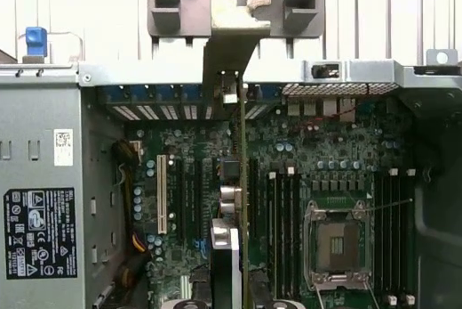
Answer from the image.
The CPU socket is roughly 78mm across.
